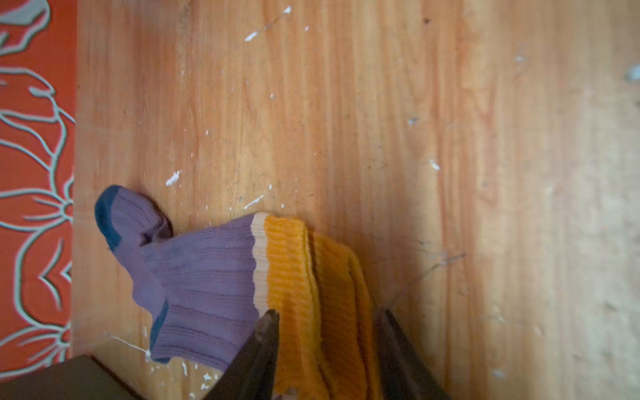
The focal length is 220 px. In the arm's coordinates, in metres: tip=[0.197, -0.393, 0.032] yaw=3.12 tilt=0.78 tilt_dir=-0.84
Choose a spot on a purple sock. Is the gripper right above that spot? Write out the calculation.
Purple sock: at (207, 277)
Where the gripper would land: (336, 312)
Offset right in the picture: about -0.095 m
Offset up in the picture: about 0.003 m
Picture right, in the arm's axes = (cos(yaw), sin(yaw)) = (cos(3.12), sin(3.12)) = (-1.000, 0.022)
Picture up, in the arm's axes = (-sin(yaw), cos(yaw)) = (-0.022, -1.000)
Move = offset right * picture right + offset up * picture up = -0.095 * (-1.000, 0.022) + 0.003 * (-0.022, -1.000) = (0.095, -0.005) m
Target = tip + move = (0.197, -0.393) + (0.095, -0.005) = (0.292, -0.398) m
Distance to move = sqrt(0.095^2 + (-0.005)^2) = 0.095 m
Lined up (within 0.02 m)? 0.095 >= 0.02, so no
